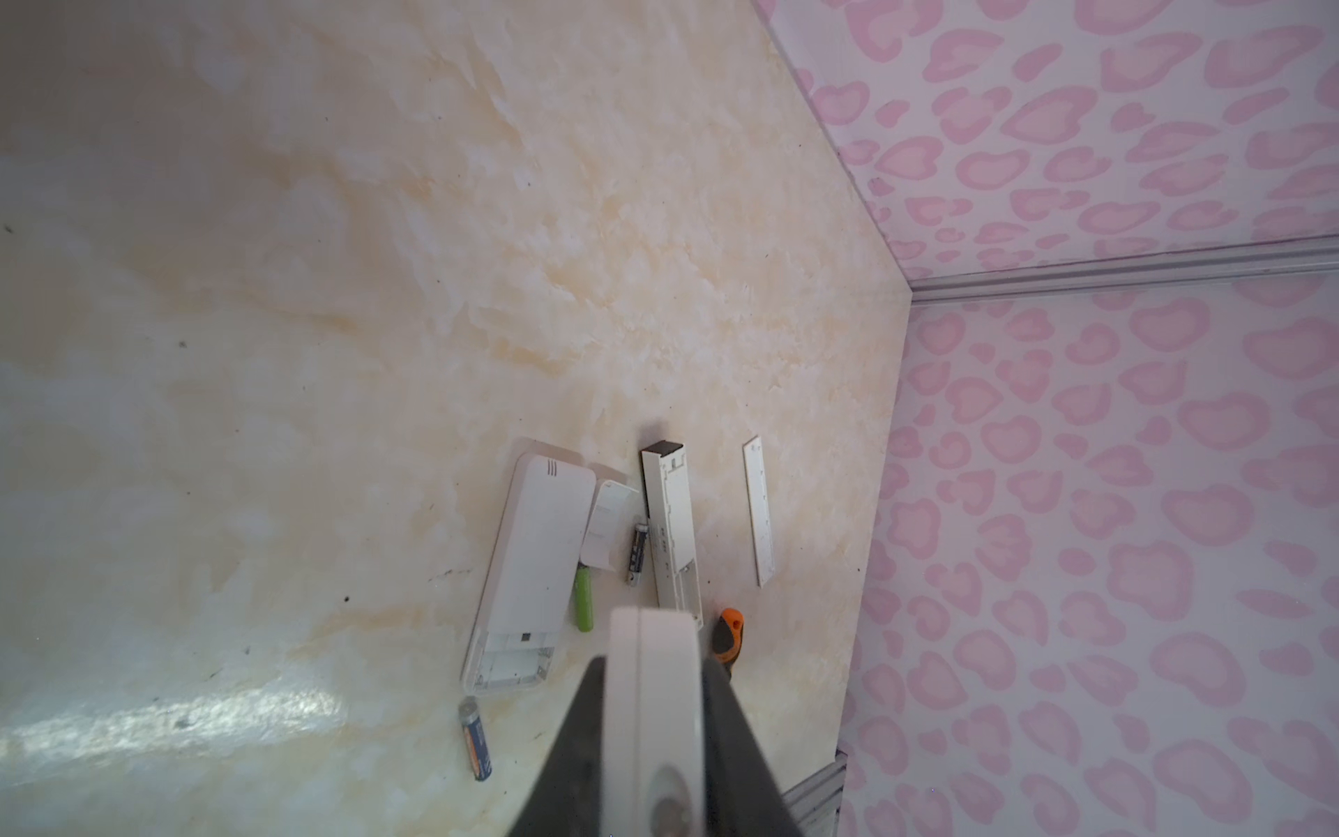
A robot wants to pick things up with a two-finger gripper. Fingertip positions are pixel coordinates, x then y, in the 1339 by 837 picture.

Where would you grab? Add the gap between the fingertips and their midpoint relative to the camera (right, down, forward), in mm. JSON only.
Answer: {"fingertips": [[715, 661], [725, 596]], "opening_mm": 56, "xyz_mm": [64, 183, 436]}

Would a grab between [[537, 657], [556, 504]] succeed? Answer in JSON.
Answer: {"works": false, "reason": "too_narrow"}

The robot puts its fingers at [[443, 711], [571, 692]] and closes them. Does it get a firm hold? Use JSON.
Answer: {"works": false, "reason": "slips"}

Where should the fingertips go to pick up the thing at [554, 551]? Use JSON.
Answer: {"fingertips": [[482, 572], [600, 578]]}

